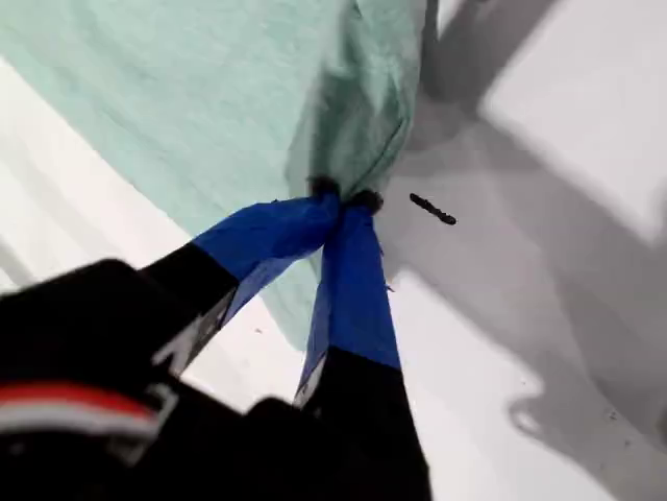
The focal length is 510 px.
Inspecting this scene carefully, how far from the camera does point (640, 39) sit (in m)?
0.12

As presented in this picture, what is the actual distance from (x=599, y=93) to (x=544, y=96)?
0.01 metres

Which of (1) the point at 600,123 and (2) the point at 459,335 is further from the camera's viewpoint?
(2) the point at 459,335

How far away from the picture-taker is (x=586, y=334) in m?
0.17

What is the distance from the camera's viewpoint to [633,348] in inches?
6.38

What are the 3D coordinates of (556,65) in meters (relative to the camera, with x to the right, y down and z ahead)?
(0.058, -0.048, 0.133)

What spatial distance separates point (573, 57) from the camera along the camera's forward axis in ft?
0.43

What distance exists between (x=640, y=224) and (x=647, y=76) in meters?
0.04

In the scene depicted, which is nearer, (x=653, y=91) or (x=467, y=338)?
(x=653, y=91)

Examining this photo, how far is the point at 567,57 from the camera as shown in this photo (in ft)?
0.43

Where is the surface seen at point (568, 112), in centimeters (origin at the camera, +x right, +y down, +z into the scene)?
(6.3, -3.7, 13.7)

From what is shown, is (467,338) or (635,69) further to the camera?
(467,338)

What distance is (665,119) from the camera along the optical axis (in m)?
0.12

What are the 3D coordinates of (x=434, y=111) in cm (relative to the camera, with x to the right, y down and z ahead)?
(3.3, -4.4, 16.1)

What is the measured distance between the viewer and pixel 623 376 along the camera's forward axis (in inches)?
6.56

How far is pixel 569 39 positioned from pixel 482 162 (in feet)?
0.13

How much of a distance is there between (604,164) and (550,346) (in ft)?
0.22

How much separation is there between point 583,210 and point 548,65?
0.141 ft

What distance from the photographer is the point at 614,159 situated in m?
0.14

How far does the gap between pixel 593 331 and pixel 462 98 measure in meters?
0.09

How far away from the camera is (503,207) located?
0.16m
